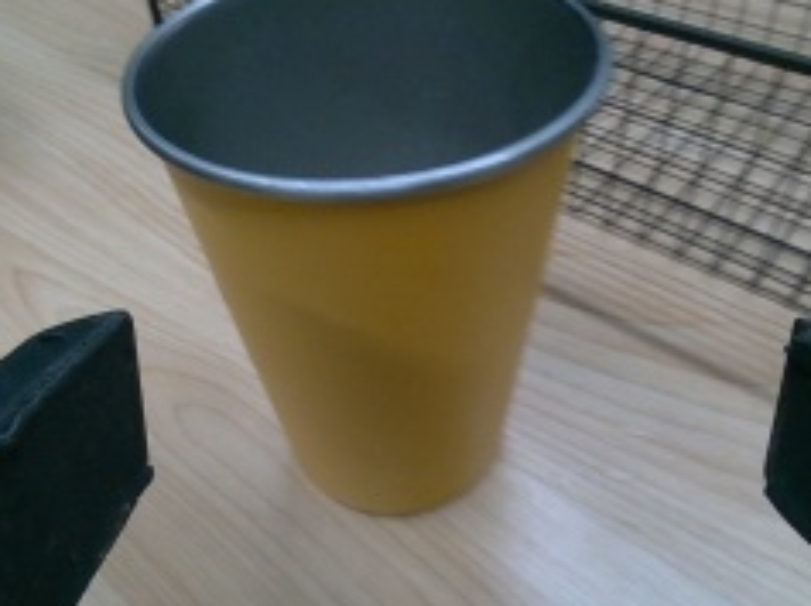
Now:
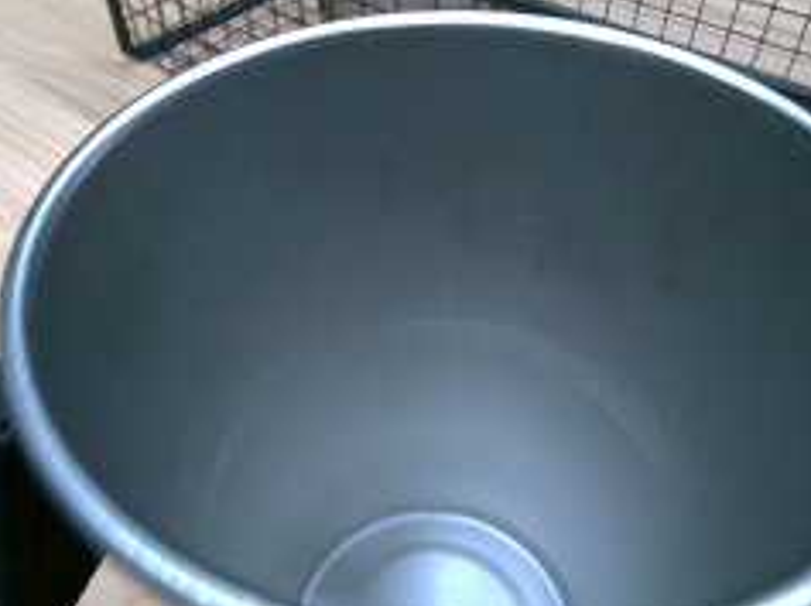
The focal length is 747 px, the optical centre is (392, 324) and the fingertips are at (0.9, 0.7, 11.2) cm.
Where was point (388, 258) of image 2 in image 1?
[346, 119]
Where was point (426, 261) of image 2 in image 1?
[371, 122]
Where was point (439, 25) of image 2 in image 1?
out of view
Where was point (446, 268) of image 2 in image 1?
[385, 127]
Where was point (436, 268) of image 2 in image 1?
[378, 127]
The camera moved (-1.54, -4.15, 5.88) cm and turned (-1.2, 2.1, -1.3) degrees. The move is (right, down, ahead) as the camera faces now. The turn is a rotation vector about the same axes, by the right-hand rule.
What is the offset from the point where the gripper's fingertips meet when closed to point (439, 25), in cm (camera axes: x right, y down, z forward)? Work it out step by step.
Same point in image 1: out of view, so can't triangulate
Depth by eye: about 8.5 cm
Right of the camera = (x - centre x) * depth / focal length = (439 - 392) * 8.5 / 747 = 0.5 cm
Down from the camera = (y - centre y) * depth / focal length = (25 - 324) * 8.5 / 747 = -3.4 cm
Offset = (right, down, depth) - fingertips = (0.5, -3.4, 8.5) - (0.9, 0.7, 11.2) = (-0.4, -4.1, -2.7) cm
Between the fingers? no
